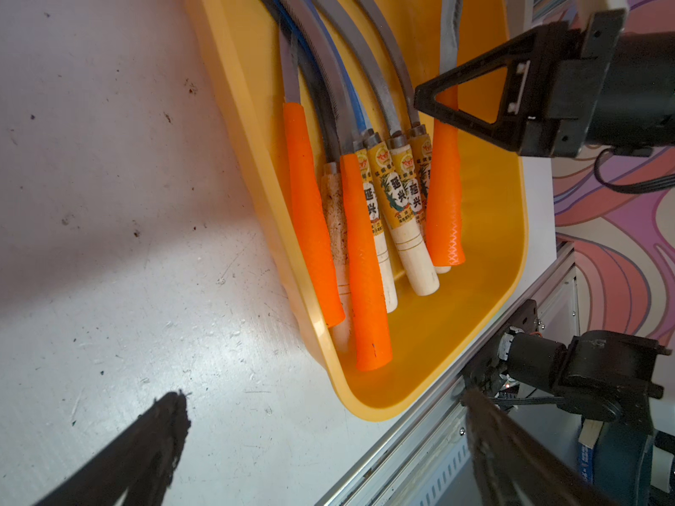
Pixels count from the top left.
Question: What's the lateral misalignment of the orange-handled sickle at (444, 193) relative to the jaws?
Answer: 0.106 m right

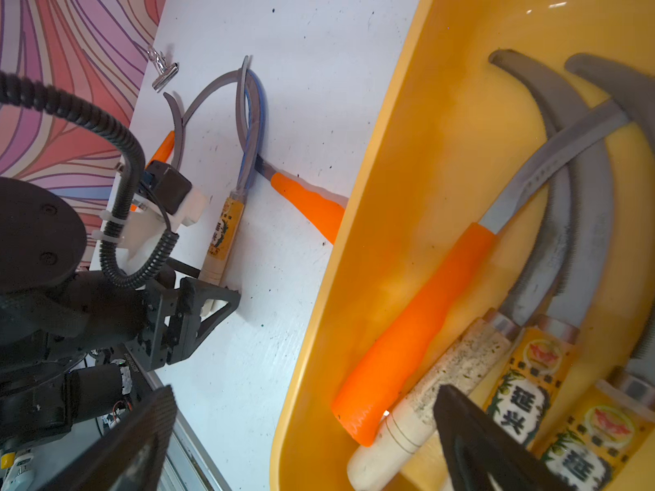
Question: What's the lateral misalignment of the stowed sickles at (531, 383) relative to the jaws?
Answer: 0.107 m right

